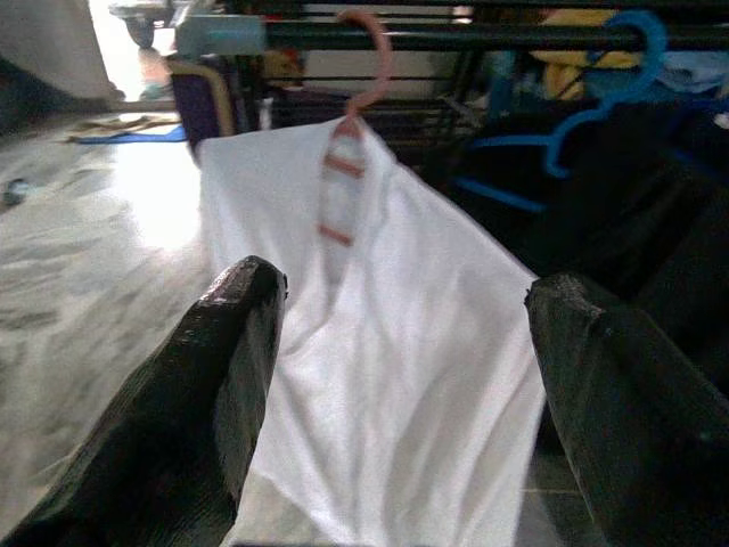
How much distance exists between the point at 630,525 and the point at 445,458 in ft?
1.423

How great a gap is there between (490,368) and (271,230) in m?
0.250

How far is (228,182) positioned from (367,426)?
1.021 feet

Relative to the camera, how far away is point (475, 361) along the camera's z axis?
15.71 inches

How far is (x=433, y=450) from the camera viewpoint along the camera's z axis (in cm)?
48.0

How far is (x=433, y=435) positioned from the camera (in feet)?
1.549

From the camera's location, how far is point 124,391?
0.062m

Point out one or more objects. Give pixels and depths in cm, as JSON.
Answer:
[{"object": "shirt", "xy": [387, 332], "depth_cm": 44.3}]

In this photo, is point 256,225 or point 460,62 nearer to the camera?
point 256,225

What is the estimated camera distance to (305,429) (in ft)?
1.989

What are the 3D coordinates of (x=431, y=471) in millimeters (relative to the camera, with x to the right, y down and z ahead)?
(71, 216, 495)

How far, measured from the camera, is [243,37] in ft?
0.984

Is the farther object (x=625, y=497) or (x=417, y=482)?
(x=417, y=482)

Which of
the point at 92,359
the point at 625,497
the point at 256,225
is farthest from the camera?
the point at 92,359

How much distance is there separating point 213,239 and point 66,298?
1090 millimetres

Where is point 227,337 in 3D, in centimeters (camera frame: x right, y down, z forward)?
(-2.1, 1.0, 7.0)

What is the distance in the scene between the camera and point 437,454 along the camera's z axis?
47.6cm

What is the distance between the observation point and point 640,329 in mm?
71
